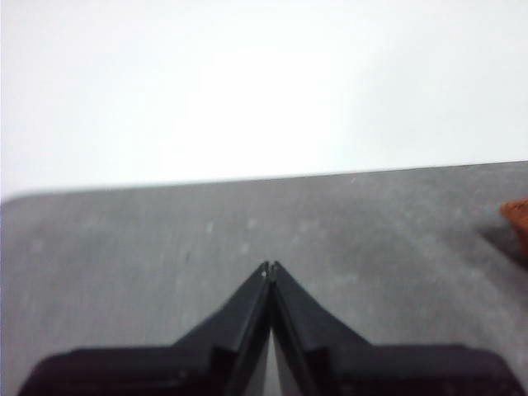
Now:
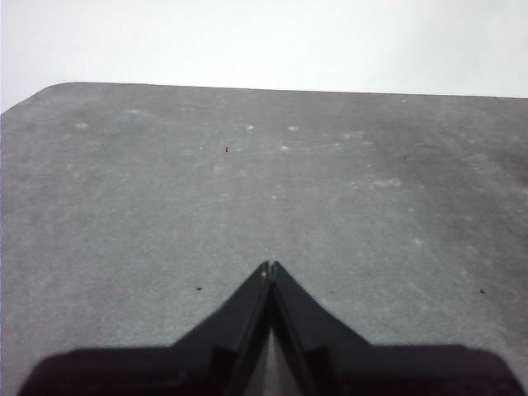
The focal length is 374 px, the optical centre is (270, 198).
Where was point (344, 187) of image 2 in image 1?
hidden
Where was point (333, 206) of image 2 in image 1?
hidden
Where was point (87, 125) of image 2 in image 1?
[43, 244]
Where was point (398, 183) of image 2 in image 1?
[356, 277]
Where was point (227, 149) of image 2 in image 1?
[188, 255]
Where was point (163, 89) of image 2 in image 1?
[121, 191]
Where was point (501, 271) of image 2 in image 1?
hidden
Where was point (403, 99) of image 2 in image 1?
[352, 179]
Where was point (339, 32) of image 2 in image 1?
[285, 126]
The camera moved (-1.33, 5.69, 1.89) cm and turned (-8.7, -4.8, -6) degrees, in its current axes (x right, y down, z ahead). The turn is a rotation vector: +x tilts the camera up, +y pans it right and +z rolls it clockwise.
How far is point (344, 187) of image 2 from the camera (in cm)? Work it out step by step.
Same point in image 1: hidden, so can't triangulate
Estimated depth ≈ 42.6 cm
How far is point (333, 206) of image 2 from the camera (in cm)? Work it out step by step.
Same point in image 1: hidden, so can't triangulate
Estimated depth ≈ 39.2 cm
